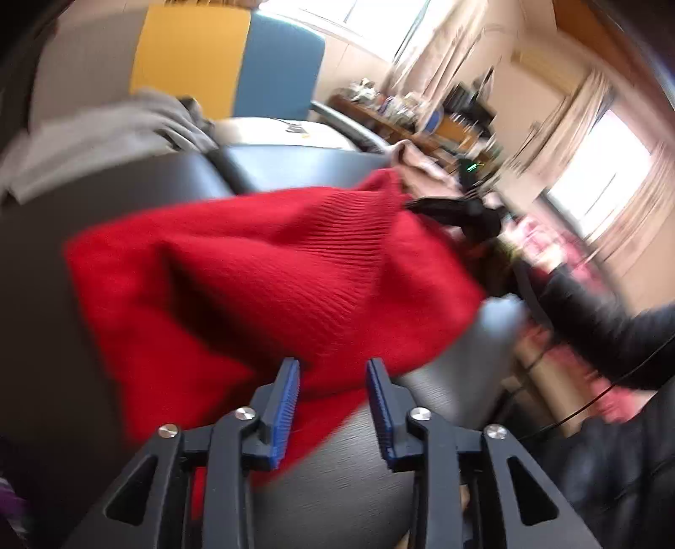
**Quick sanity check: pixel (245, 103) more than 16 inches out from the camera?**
yes

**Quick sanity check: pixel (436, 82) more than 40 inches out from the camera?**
yes

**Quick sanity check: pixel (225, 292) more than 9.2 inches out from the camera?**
no

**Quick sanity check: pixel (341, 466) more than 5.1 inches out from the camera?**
yes

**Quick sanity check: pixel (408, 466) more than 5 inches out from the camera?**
no

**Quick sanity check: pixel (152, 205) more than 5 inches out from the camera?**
yes

